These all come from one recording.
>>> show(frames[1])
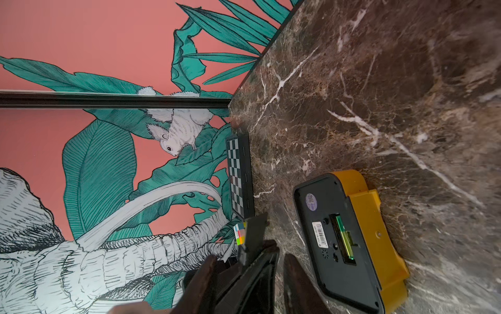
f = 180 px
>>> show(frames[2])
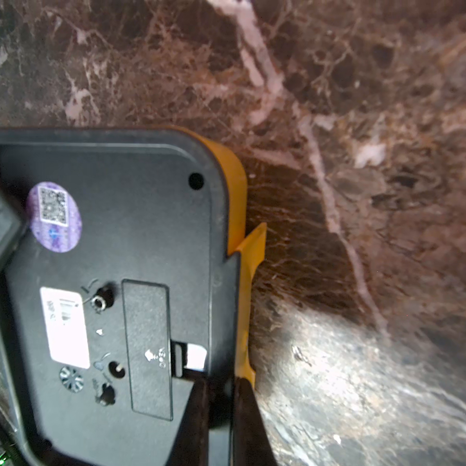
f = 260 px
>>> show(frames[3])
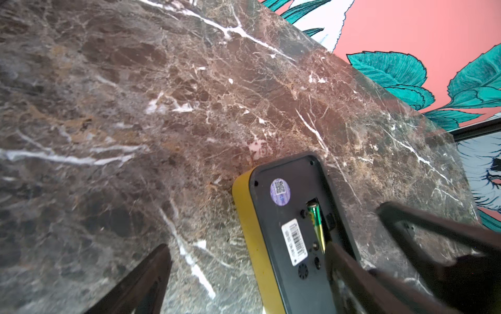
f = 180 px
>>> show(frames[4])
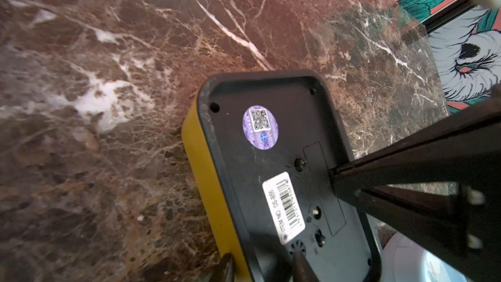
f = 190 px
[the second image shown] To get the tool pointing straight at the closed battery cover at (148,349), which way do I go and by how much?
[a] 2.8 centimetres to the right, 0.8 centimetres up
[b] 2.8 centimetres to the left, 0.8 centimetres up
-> [b] 2.8 centimetres to the left, 0.8 centimetres up
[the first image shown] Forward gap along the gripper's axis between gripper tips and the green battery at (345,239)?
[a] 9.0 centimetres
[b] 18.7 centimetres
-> [a] 9.0 centimetres
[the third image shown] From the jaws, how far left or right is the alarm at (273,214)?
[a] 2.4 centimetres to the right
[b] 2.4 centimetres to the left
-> [a] 2.4 centimetres to the right
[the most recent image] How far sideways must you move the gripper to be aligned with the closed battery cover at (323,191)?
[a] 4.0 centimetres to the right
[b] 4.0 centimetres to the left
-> [a] 4.0 centimetres to the right
